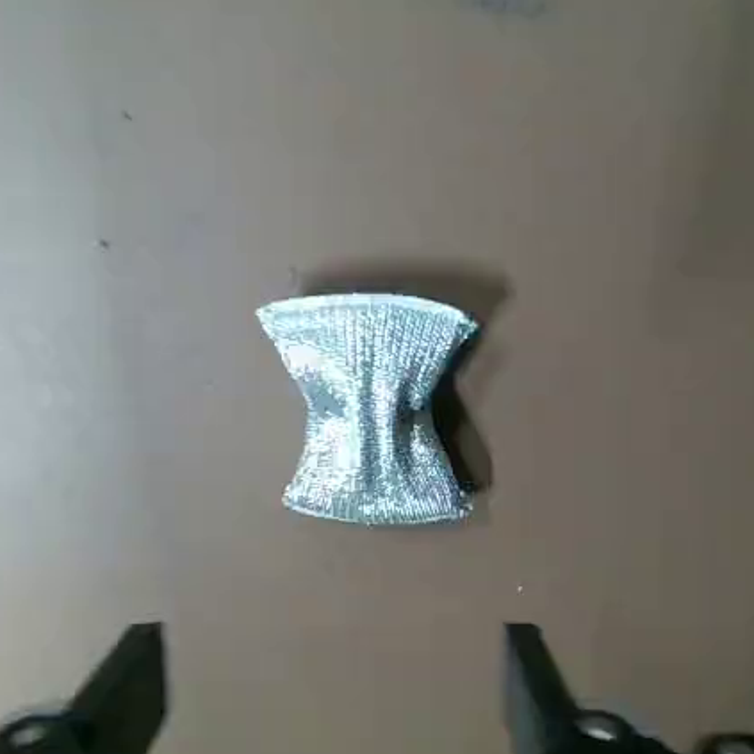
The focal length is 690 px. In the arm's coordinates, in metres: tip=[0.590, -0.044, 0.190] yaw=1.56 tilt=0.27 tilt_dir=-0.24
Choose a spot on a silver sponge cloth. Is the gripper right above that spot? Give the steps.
Silver sponge cloth: at (369, 409)
Spot straight below the gripper: (381, 383)
Error right in the picture ≈ -0.005 m
Error up in the picture ≈ -0.012 m
Picture right, in the arm's axes = (cos(yaw), sin(yaw)) = (cos(1.56), sin(1.56)) = (0.011, 1.000)
Picture up, in the arm's axes = (-sin(yaw), cos(yaw)) = (-1.000, 0.011)
Move = error right · picture right + error up · picture up = -0.005 · (0.011, 1.000) + (-0.012) · (-1.000, 0.011) = (0.012, -0.005) m
New position = tip + move = (0.590, -0.044) + (0.012, -0.005) = (0.602, -0.049) m
Distance to move = √(0.012² + (-0.005)²) = 0.013 m
Lined up (within 0.02 m)? 0.013 < 0.02, so yes
